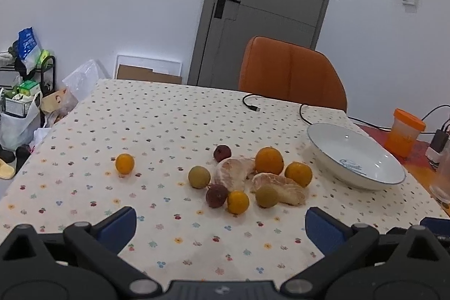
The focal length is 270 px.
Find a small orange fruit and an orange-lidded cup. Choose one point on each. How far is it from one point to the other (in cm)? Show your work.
Small orange fruit: at (296, 171), depth ≈ 34.5 cm
Orange-lidded cup: at (407, 128), depth ≈ 56.7 cm
Gap in the image plane ≈ 39.1 cm
Depth gap = 56.7 − 34.5 = 22.2 cm
Distance = √(gap in the image plane² + depth gap²) = √(39.1² + 22.2²) = 45.0 cm
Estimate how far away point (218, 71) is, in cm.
185.2
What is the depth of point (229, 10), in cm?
164.8
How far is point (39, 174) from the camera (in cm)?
26.0
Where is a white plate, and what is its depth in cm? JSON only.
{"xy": [353, 156], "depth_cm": 49.3}
